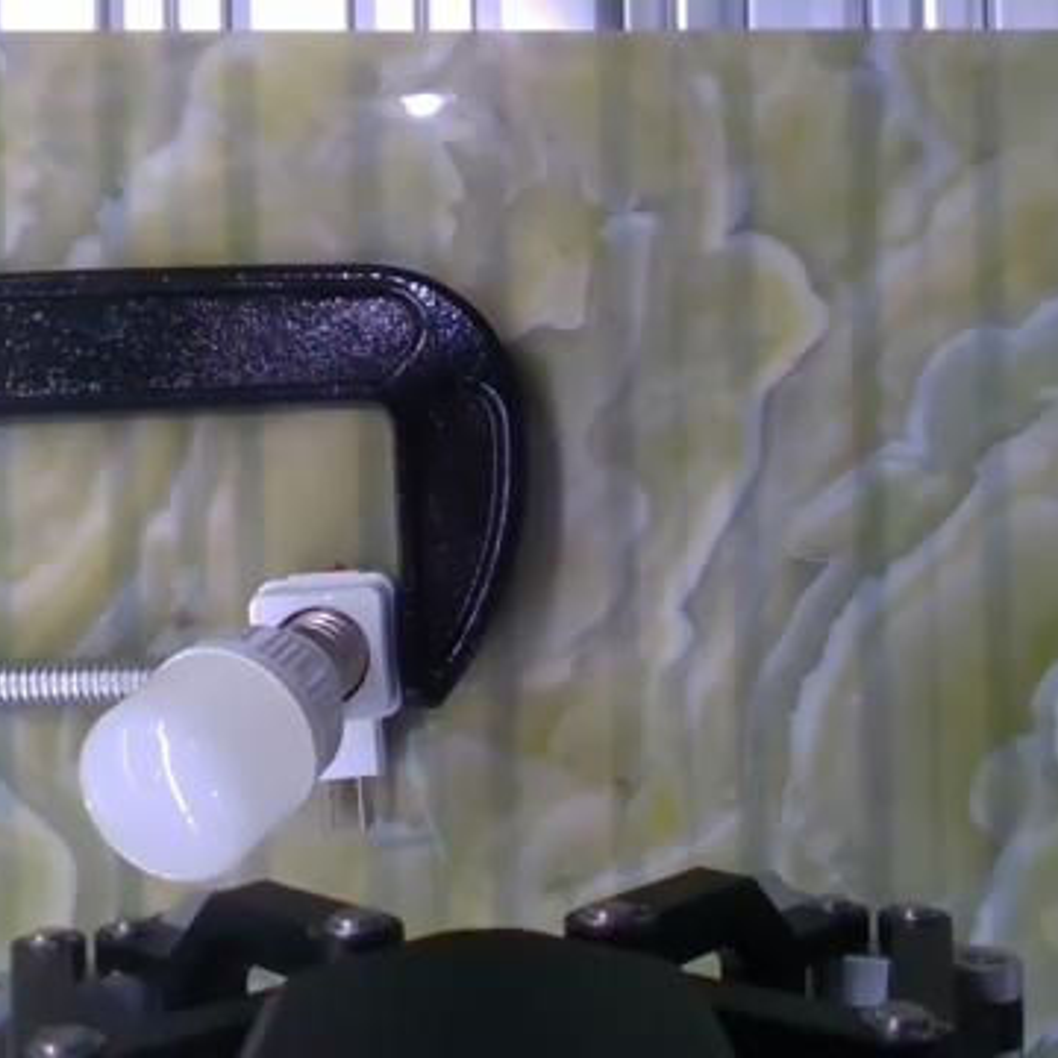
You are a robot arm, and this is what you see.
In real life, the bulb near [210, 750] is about 6.8 centimetres long.
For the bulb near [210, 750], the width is 4.7 centimetres.
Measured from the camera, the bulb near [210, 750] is 30.9 centimetres away.
